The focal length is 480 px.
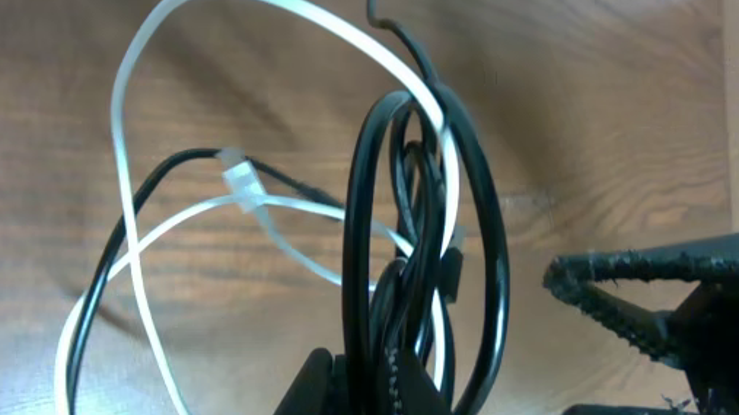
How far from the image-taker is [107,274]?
246 mm

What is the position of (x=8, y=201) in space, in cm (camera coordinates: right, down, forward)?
(-17.3, -0.3, 22.3)

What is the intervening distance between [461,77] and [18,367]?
357mm

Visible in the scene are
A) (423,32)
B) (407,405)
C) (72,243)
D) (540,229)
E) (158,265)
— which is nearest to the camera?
(407,405)

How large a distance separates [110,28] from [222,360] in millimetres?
196

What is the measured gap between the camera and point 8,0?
225 millimetres

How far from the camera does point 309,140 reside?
31.7cm

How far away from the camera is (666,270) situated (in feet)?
0.562

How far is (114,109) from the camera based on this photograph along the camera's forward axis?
25.0 centimetres

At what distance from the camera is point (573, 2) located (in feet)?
1.640

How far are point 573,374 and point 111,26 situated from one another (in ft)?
1.643

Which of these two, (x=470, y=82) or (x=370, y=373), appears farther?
(x=470, y=82)

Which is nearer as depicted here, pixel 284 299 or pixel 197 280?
pixel 197 280

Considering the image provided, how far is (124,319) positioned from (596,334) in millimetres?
467

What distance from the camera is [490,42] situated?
0.423m

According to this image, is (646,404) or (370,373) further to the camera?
(646,404)

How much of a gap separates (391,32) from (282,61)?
98 mm

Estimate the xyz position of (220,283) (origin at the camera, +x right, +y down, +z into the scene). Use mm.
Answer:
(-89, 45, 281)

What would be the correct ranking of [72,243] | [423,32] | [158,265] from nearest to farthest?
1. [72,243]
2. [158,265]
3. [423,32]

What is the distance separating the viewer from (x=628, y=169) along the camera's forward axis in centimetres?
55.8

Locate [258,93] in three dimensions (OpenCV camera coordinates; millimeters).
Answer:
(-70, -72, 297)

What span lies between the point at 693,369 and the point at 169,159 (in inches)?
10.72

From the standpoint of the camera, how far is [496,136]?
16.70 inches
